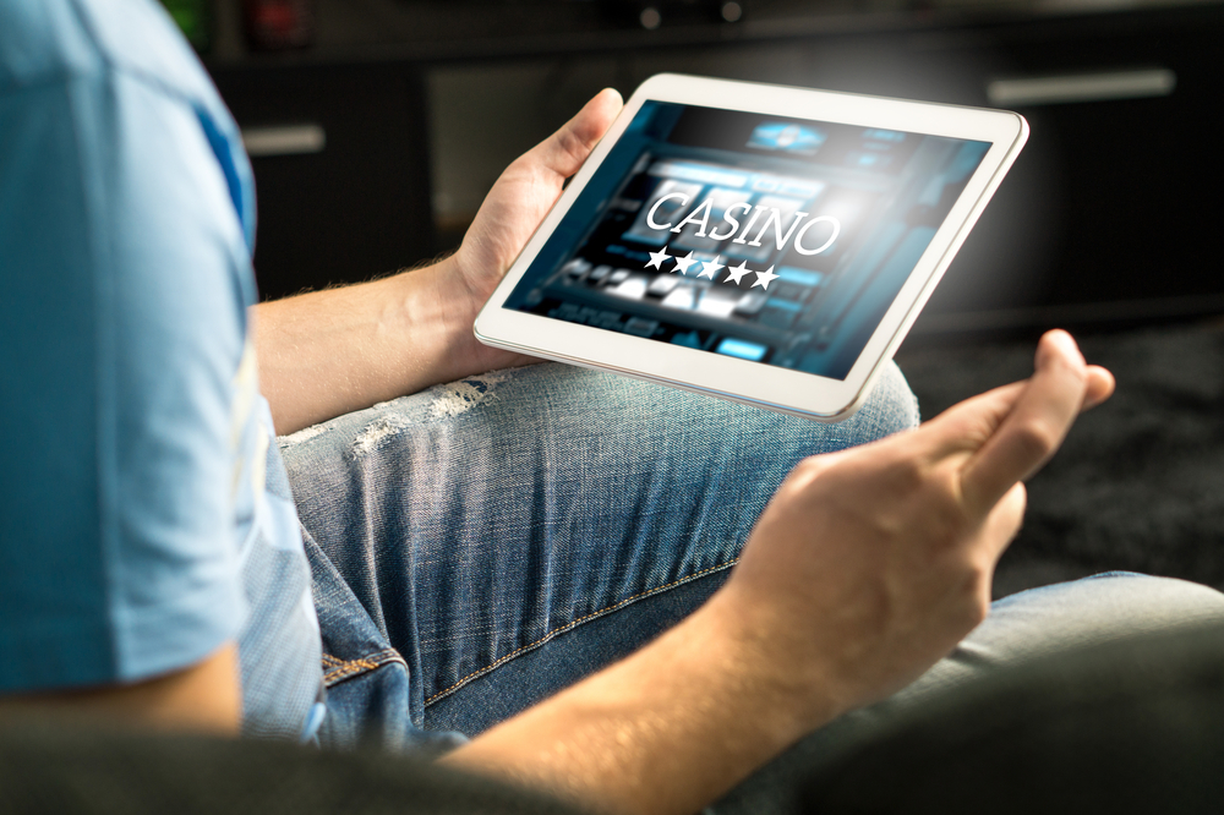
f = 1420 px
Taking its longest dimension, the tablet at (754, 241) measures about 25 cm.
